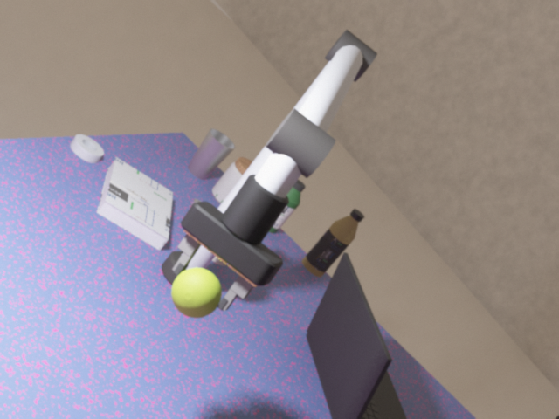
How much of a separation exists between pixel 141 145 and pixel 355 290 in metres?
0.638

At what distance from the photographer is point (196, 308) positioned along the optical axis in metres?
1.295

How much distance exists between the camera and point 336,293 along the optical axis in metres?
1.808

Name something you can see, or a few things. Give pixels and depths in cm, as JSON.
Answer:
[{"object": "bottle", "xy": [332, 243], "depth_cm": 213.7}, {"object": "cup", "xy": [210, 154], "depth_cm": 214.7}]

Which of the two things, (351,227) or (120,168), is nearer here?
(120,168)

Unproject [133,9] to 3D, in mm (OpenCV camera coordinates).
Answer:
(-832, -1139, 5618)

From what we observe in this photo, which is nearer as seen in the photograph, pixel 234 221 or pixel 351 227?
pixel 234 221

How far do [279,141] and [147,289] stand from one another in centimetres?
51.3

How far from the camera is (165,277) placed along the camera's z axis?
5.636 feet

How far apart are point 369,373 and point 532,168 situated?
400.4 centimetres

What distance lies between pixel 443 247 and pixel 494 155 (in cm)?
59.6

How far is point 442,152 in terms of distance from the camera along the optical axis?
575.3cm

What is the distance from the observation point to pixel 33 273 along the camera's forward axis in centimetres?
147.3

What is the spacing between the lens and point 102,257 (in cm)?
164.2

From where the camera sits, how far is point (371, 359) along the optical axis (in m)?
1.618

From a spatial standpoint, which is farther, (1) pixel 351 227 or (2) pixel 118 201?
(1) pixel 351 227

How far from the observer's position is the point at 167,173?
208.9 centimetres

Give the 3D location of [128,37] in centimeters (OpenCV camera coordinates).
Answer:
(-78.8, -90.3, 517.1)
